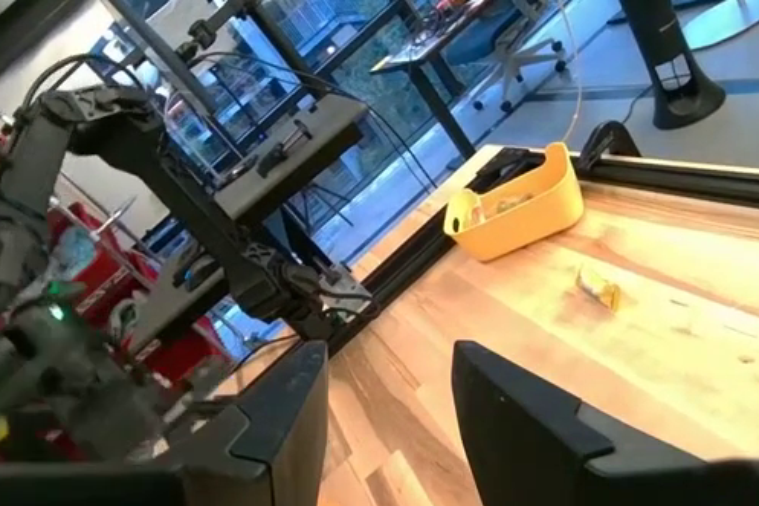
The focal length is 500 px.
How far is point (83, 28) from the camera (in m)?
2.700
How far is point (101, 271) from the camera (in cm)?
206.8
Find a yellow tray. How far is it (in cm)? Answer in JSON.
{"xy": [495, 222], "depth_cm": 55.5}
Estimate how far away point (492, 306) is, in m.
0.538
